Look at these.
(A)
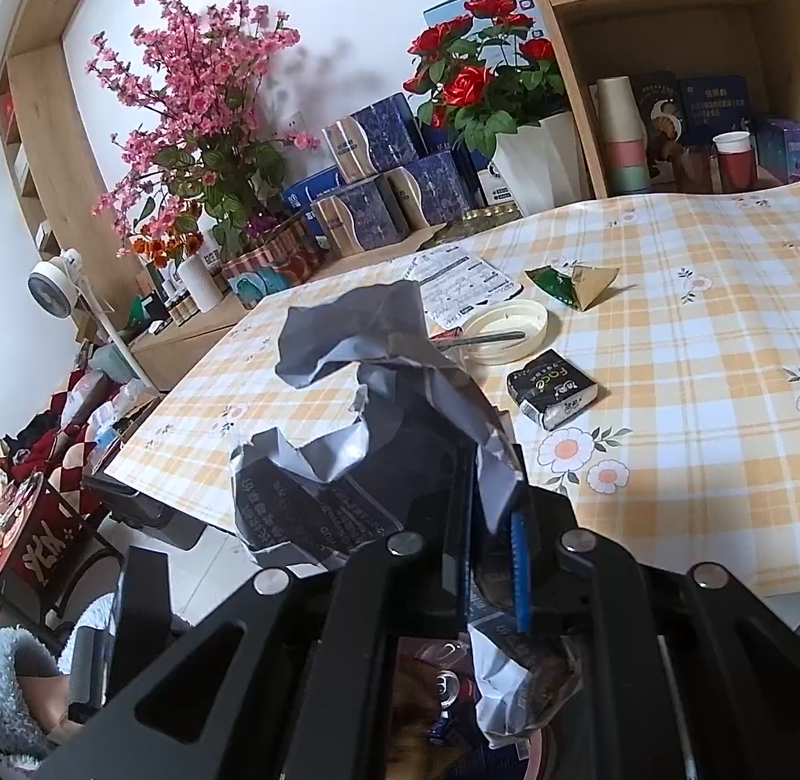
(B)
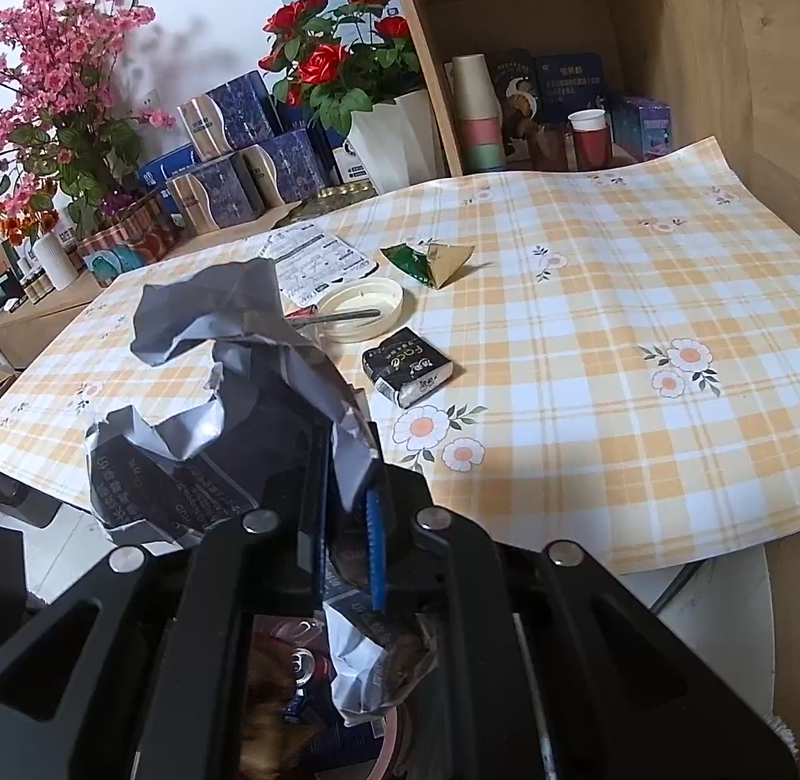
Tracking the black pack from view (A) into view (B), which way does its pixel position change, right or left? Left
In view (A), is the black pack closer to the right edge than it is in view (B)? Yes
